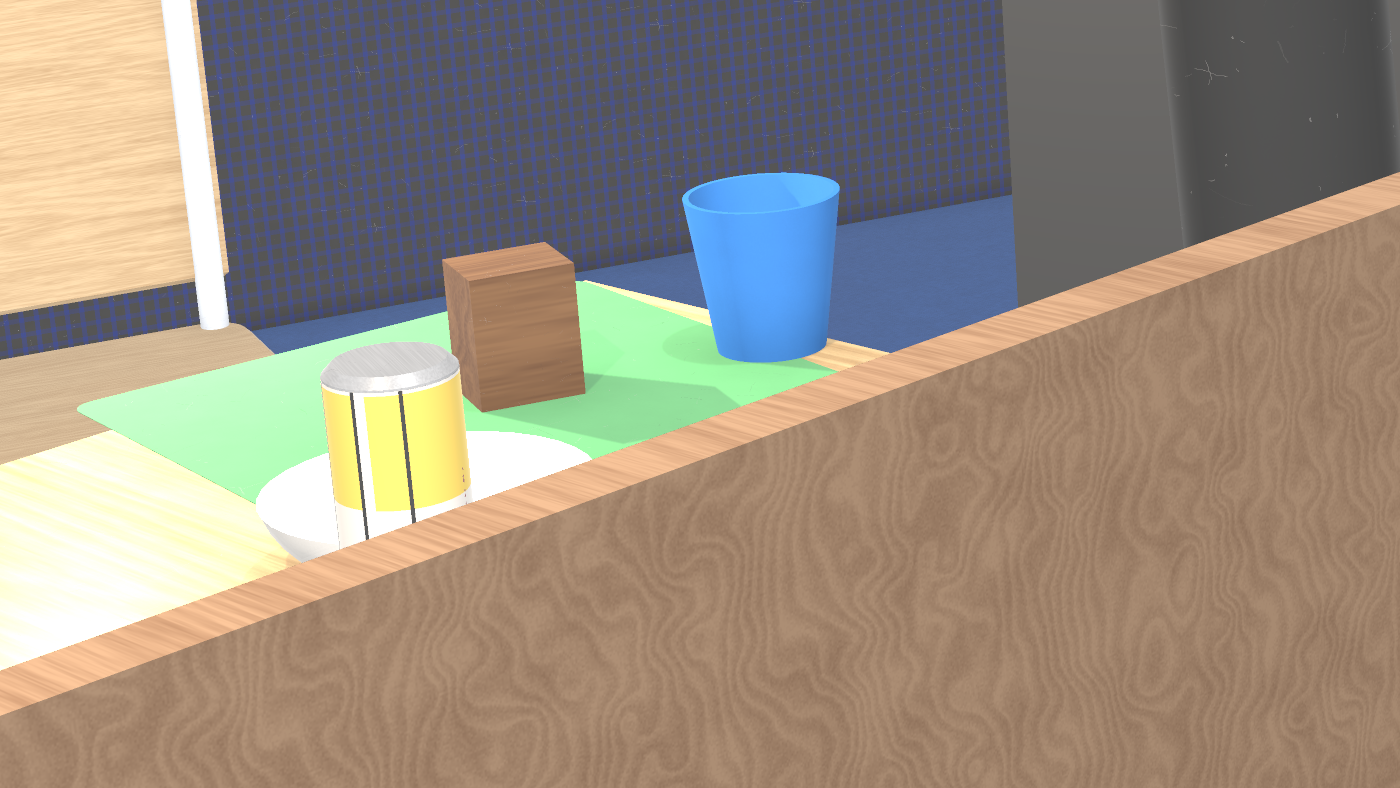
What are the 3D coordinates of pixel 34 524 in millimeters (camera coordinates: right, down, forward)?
(-301, 59, 1653)

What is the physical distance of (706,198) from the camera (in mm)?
1825

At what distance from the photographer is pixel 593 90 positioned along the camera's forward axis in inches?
208.92

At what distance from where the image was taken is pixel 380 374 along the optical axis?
4.505 feet

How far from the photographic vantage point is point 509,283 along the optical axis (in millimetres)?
1746

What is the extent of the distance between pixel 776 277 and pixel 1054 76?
0.427m

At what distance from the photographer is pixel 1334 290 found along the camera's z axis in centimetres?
92.7

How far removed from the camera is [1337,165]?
127.1 centimetres

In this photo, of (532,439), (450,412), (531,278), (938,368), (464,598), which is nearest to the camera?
(464,598)

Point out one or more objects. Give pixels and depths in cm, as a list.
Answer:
- cup (765, 262): 177.6 cm

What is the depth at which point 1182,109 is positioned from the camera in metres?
1.290

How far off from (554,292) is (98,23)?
180.5 cm

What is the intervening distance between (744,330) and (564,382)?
95 millimetres

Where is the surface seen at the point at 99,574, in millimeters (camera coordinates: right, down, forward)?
(-260, 78, 1583)

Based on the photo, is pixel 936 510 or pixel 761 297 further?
pixel 761 297

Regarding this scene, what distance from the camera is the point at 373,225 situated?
5.236 meters

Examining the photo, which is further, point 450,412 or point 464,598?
point 450,412

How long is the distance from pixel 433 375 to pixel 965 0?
4184 mm
